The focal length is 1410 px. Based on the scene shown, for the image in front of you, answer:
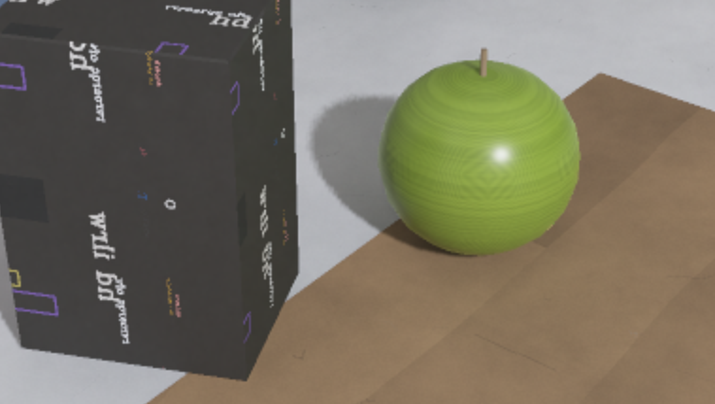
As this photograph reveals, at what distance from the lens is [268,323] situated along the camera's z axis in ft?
1.594

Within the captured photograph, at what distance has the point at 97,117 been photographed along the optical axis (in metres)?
0.425

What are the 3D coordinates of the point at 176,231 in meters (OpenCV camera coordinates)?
(-0.056, 0.009, 0.441)

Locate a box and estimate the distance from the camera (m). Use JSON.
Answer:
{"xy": [144, 159], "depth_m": 0.429}

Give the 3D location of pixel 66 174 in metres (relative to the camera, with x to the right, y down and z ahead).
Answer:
(-0.089, -0.009, 0.440)

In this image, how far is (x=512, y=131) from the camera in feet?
1.596

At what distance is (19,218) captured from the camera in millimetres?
454

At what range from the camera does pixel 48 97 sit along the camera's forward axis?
0.426 meters

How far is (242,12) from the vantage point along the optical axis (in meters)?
0.431

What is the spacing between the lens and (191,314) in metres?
0.458

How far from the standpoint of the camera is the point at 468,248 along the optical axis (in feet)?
1.661
